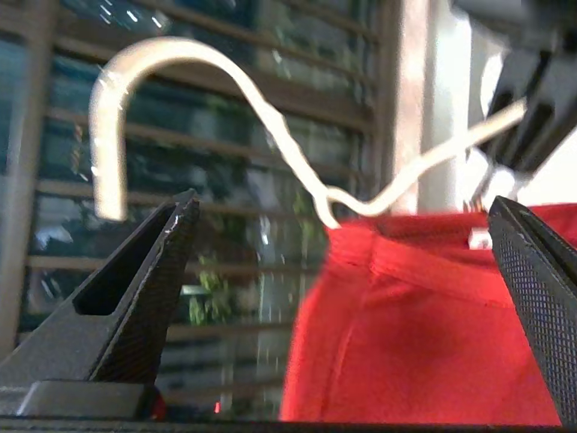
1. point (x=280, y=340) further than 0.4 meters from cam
Yes
